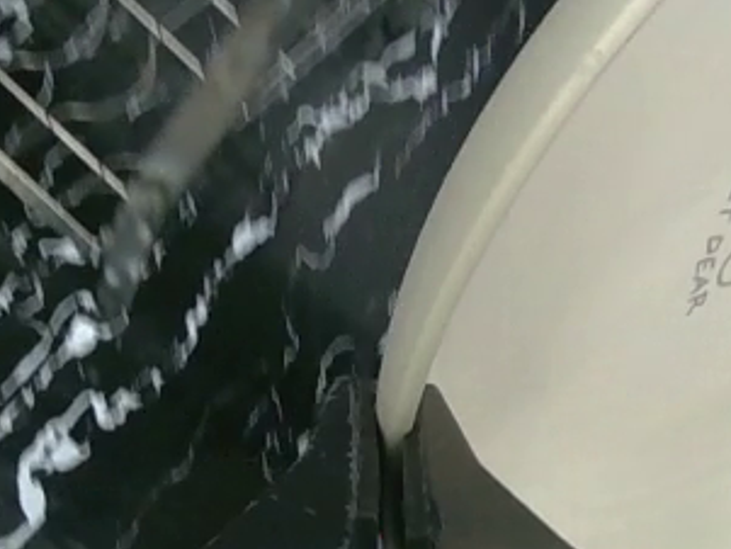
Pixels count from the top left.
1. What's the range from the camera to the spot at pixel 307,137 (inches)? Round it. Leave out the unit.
23
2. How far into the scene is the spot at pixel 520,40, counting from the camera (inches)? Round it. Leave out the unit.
26
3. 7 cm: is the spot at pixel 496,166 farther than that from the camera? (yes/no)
yes
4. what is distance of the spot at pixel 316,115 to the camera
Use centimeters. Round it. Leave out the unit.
60
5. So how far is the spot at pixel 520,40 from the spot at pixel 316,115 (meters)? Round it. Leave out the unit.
0.17
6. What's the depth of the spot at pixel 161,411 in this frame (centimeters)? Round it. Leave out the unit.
52
